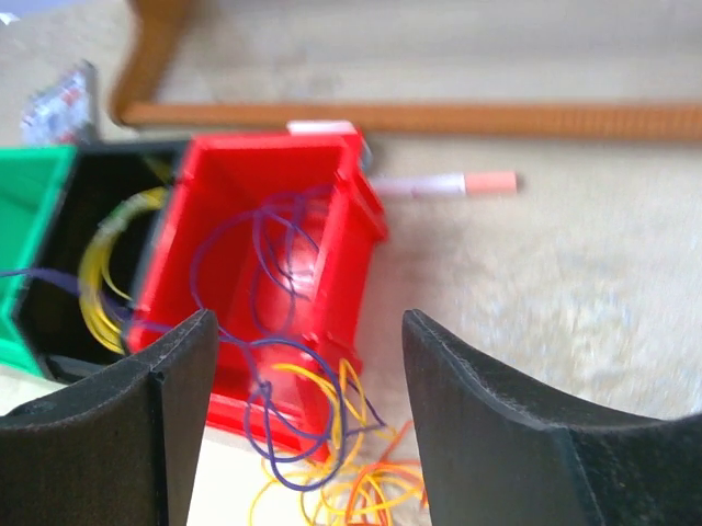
Question: remaining end effector advance to the black bin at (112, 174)?
[1] 15.7 inches
[2] 8.4 inches
[3] 54.8 inches
[4] 29.3 inches
Answer: 2

Question: Left or right: which way must the jaws travel to line up with the black bin?
[1] left
[2] right
Answer: 1

